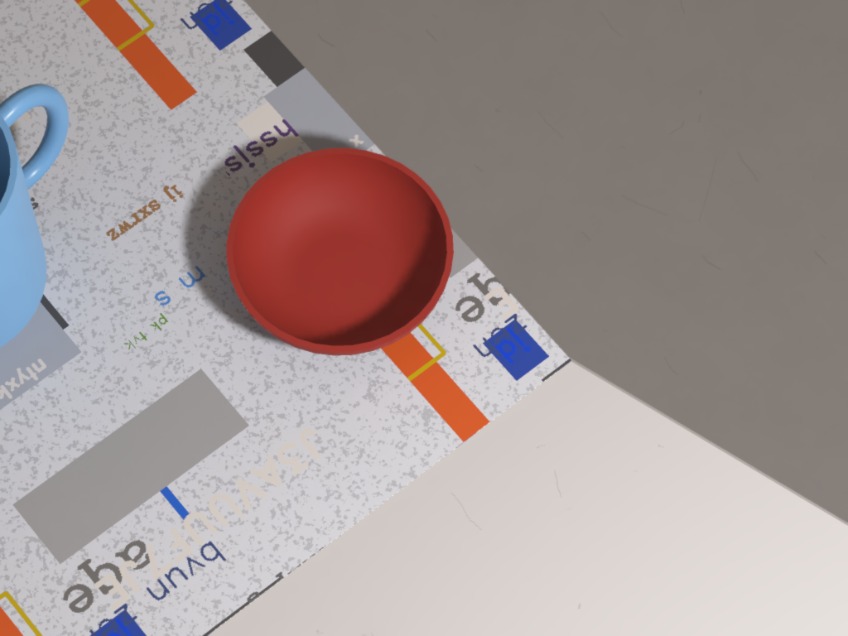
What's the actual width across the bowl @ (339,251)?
roughly 0.10 m
